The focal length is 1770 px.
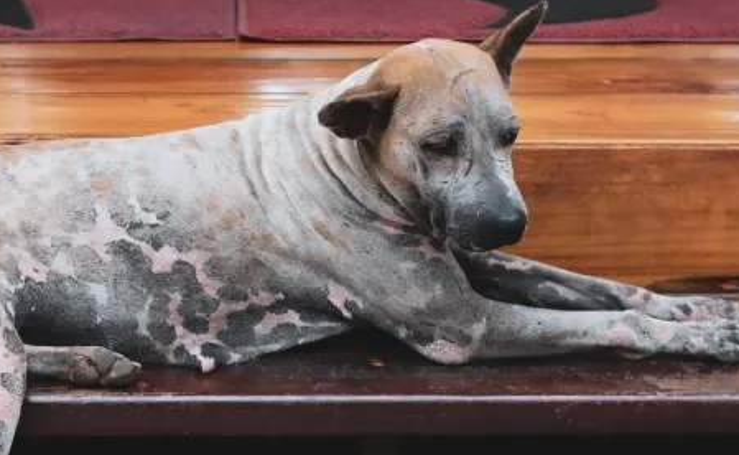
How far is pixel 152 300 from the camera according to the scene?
2.06 meters

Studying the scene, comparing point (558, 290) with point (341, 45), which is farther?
point (341, 45)

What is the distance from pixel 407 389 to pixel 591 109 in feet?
2.22

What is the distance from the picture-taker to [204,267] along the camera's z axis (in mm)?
2062

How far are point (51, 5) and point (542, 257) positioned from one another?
120 centimetres

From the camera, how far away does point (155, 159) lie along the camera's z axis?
2.10 metres

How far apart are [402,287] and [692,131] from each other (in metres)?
0.59

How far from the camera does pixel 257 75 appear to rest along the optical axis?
9.10 ft

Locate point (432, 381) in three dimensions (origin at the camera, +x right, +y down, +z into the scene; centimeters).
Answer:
(7, 18, 209)

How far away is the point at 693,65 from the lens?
9.37 ft

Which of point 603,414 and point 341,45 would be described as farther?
point 341,45

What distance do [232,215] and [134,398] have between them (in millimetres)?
243

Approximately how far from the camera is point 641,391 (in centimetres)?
208

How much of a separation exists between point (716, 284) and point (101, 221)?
878 millimetres

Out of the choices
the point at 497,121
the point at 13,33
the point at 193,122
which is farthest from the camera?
the point at 13,33

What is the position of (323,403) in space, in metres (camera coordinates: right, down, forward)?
(-0.05, 0.20, 2.04)

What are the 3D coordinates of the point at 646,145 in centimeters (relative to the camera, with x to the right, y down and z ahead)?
(37, -11, 238)

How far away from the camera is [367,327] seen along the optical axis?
2.20m

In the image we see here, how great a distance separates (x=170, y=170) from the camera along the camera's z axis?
2.09 m

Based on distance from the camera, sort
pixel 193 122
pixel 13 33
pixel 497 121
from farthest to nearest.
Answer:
pixel 13 33
pixel 193 122
pixel 497 121

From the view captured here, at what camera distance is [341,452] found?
2393 millimetres

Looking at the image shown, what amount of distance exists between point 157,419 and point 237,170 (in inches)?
12.2
